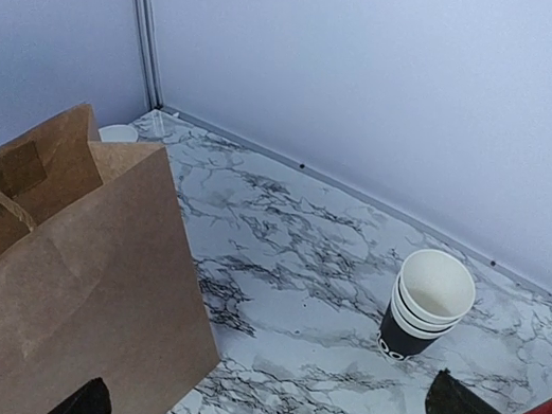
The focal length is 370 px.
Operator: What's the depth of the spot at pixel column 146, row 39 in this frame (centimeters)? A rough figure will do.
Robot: About 77 centimeters.
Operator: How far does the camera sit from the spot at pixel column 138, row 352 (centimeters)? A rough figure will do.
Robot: About 27 centimeters from the camera.
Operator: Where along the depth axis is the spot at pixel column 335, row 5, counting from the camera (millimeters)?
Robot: It's about 504 millimeters away.
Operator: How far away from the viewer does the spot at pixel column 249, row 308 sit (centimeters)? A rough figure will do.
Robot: Estimated at 48 centimeters.
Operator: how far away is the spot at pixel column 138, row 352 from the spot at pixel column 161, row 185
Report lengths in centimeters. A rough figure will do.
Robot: approx 15 centimeters
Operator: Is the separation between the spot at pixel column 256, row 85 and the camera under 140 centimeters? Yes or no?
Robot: yes
